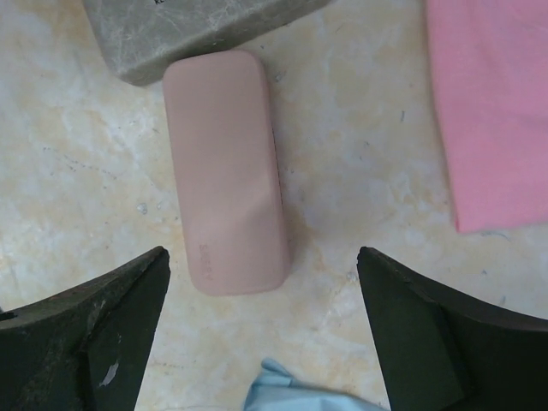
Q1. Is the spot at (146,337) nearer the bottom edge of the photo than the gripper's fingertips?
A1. yes

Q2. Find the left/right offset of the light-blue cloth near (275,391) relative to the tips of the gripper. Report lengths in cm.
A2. 0.5 right

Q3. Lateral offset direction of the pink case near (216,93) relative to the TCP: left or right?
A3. left

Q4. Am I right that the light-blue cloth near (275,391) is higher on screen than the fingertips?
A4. no

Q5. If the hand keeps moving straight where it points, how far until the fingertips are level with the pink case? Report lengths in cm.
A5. 11.9

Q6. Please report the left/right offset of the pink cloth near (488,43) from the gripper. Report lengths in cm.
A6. 13.5 right

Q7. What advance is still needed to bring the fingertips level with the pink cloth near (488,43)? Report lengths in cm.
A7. 12.7

